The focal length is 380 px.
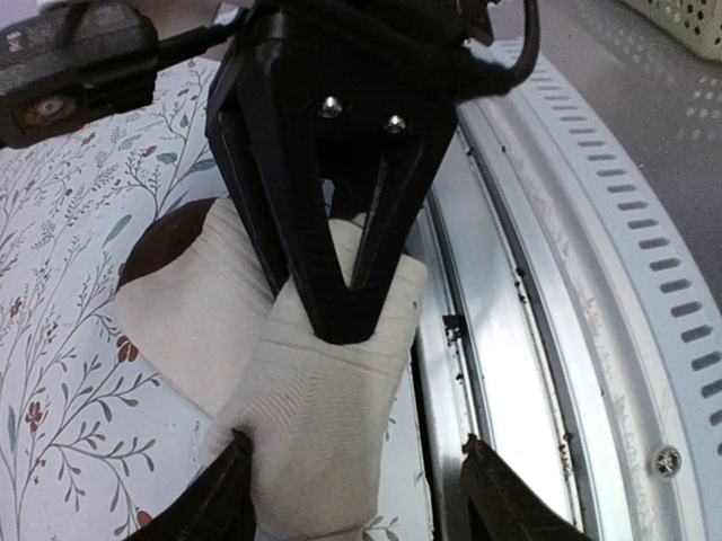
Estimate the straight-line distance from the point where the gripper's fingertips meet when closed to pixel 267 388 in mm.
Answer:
31

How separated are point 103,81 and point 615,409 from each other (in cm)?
17.6

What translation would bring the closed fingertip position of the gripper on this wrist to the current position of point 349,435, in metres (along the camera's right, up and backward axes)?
(-0.003, 0.006, -0.003)

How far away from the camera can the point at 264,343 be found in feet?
0.340

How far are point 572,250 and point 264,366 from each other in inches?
4.76

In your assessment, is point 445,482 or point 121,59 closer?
point 121,59

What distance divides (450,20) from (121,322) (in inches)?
6.62

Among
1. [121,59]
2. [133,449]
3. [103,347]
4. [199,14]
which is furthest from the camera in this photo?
[103,347]

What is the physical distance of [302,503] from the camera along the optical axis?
8.7 cm

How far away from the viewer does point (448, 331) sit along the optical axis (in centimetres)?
13.1

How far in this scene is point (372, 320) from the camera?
107mm

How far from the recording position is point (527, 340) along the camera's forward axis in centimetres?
12.2

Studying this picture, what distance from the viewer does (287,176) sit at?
3.56 inches

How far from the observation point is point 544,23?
0.841 ft

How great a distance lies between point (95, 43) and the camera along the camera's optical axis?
0.213 feet

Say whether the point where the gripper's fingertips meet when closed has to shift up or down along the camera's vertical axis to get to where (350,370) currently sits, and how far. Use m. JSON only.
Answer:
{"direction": "up", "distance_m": 0.023}

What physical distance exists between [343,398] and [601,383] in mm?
86

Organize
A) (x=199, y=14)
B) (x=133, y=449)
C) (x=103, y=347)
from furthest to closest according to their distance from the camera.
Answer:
(x=103, y=347) → (x=133, y=449) → (x=199, y=14)

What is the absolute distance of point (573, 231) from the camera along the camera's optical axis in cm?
14.1

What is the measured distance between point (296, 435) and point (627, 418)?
0.343 feet

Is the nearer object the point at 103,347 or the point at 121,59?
the point at 121,59

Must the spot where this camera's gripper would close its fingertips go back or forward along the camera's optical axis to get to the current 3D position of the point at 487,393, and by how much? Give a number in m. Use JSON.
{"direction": "forward", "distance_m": 0.022}

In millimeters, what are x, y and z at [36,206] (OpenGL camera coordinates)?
(-265, 48, -239)

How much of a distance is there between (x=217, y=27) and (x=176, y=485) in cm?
15.4

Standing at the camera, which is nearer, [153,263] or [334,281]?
[334,281]

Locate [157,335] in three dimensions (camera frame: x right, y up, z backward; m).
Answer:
(-0.080, -0.028, -0.139)

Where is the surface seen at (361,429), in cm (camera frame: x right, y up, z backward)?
(0.1, -4.5, -9.9)
